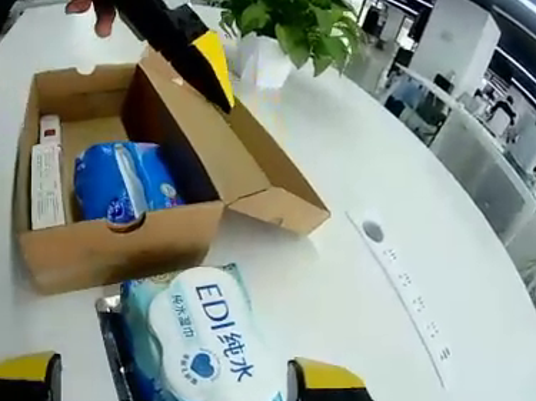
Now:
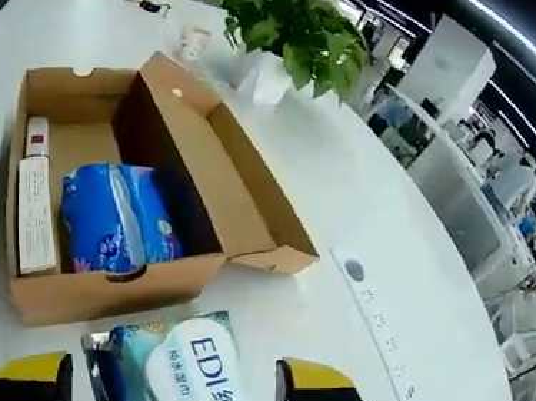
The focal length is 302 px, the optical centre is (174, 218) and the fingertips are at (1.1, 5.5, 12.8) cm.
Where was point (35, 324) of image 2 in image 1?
[50, 291]
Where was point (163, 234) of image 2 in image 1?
[167, 196]
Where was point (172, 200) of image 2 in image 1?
[175, 167]
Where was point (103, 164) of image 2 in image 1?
[109, 144]
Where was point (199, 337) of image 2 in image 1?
[204, 283]
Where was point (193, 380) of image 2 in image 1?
[198, 323]
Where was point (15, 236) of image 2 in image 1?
[27, 204]
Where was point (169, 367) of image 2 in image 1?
[173, 311]
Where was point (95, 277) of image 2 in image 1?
[96, 226]
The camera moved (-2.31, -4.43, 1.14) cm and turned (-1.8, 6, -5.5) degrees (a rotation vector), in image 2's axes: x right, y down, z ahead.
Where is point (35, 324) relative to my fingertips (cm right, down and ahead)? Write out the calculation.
Same point in image 1: (50, 291)
Lens distortion: too large to triangulate
Depth ~ 22.1 cm
Right of the camera ~ -11.6 cm
Down from the camera ~ 8.8 cm
Offset = (right, down, depth) - fingertips = (-11.6, 8.8, 22.1) - (1.1, 5.5, 12.8) = (-12.7, 3.3, 9.3) cm
Between the fingers? no
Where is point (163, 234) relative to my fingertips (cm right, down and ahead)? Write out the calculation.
Same point in image 1: (167, 196)
Lens distortion: small
Without the rotation = (167, 196) rotated by (1.8, -6, 5.5) degrees = (138, 184)
Shift in y = 184 - 234 = -50 px
Pixels from centre = 184 - 218 = -34 px
Depth = (focal length * move down - pixels from centre * move ahead) / shift = (302 * (-4.43) - (-34) * 1.14) / (-50) = (-1337.86 - (-38.76)) / (-50) = -1299.1 / (-50) = 26.0 cm
Right of the camera = (x - centre x) * depth / focal length = (163 - 174) * 26.0 / 302 = -0.9 cm
Down from the camera = (y - centre y) * depth / focal length = (234 - 218) * 26.0 / 302 = 1.4 cm
Offset = (right, down, depth) - fingertips = (-0.9, 1.4, 26.0) - (1.1, 5.5, 12.8) = (-2.0, -4.1, 13.2) cm
Between the fingers? no
